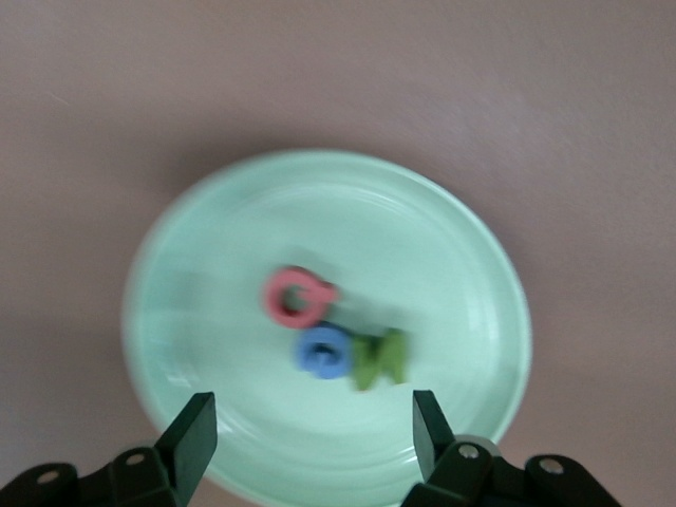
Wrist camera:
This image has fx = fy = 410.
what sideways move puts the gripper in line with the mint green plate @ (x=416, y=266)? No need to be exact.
50 mm right
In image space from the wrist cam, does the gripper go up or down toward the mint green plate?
up
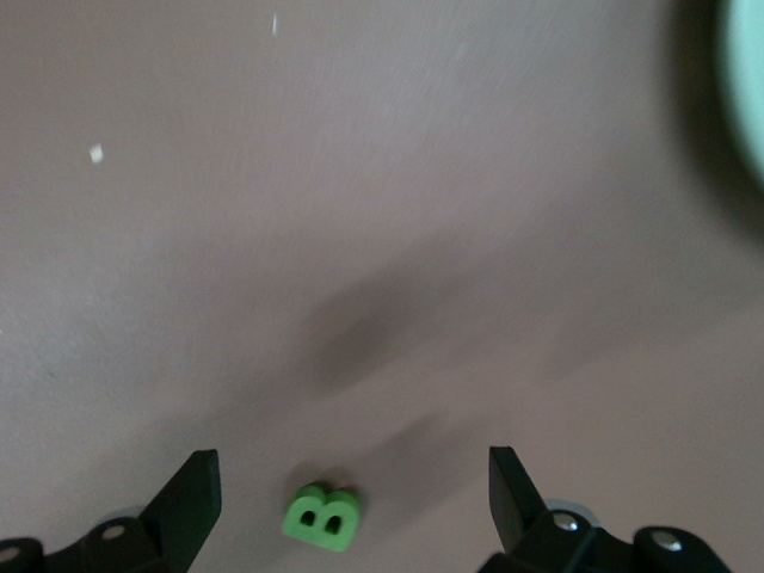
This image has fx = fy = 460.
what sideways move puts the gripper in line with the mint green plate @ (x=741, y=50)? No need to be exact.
134 mm right
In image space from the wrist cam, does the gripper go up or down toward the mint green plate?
up
